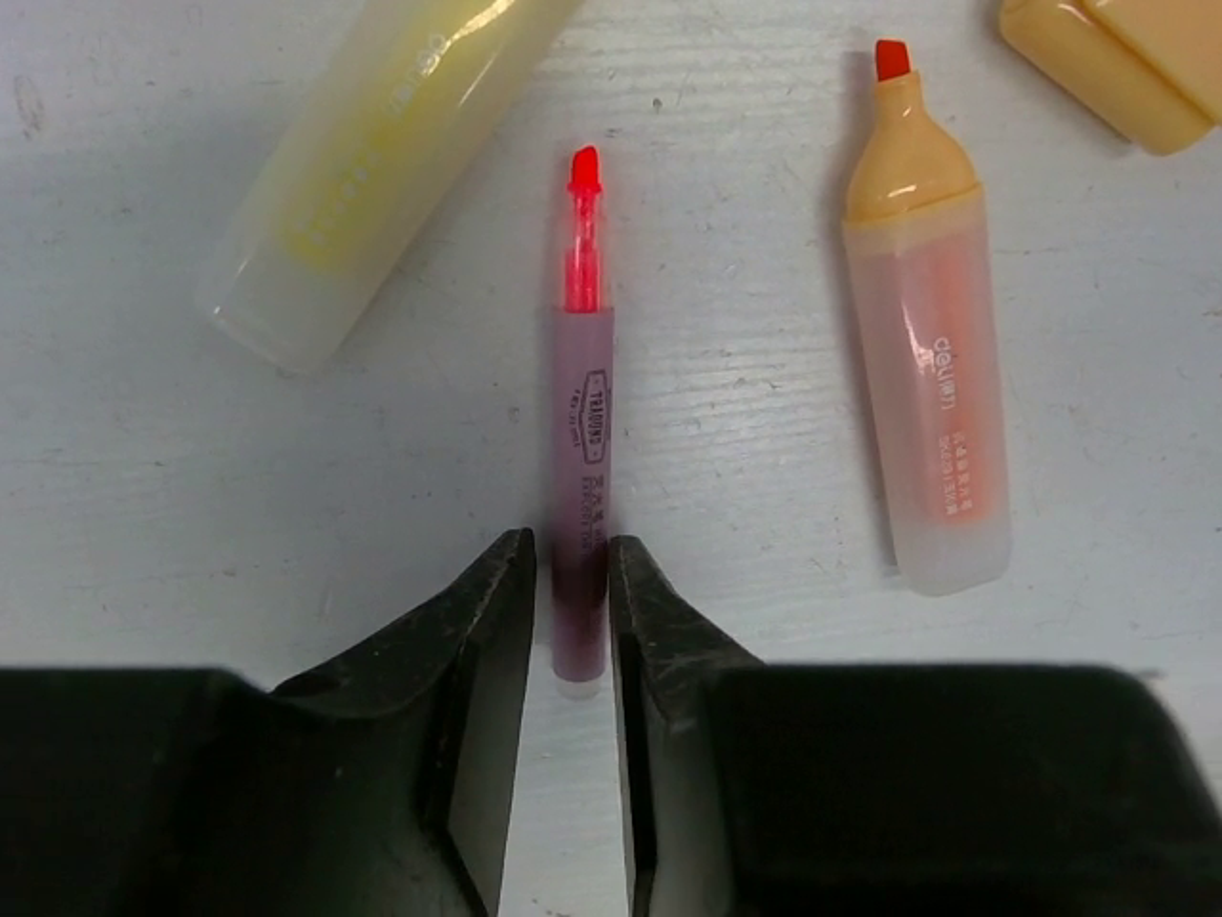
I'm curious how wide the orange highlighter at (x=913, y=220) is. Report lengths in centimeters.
Something like 2.3 centimeters.

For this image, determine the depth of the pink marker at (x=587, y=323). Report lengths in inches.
Somewhere near 5.1 inches.

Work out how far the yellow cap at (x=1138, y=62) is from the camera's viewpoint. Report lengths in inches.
Depth: 4.6 inches.

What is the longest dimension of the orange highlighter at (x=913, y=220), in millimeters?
Estimated 103 millimeters.

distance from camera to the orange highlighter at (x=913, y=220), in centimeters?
Approximately 12.5 centimeters.

